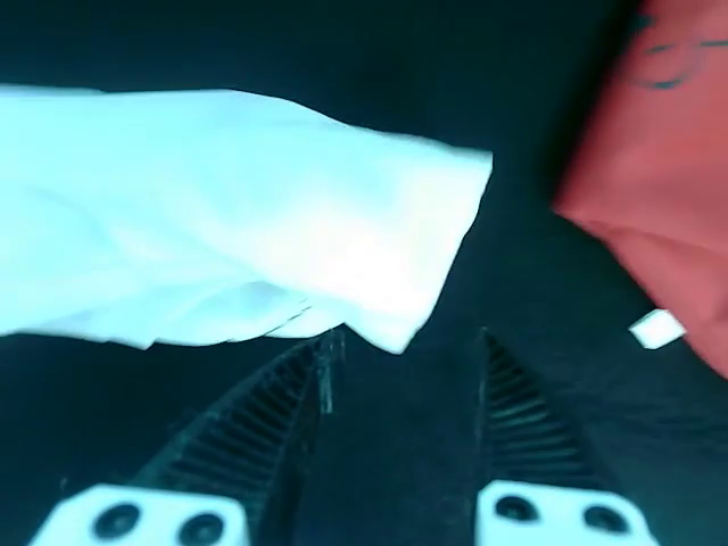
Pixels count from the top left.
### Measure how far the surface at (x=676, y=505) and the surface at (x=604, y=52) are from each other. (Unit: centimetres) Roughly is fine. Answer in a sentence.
The estimated distance from the surface at (x=604, y=52) to the surface at (x=676, y=505) is 21 centimeters.

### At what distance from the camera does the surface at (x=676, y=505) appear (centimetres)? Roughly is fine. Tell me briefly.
The depth at the surface at (x=676, y=505) is 25 centimeters.

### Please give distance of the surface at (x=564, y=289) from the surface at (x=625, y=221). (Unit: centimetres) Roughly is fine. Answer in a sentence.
The surface at (x=625, y=221) lies at a distance from the surface at (x=564, y=289) of about 4 centimeters.

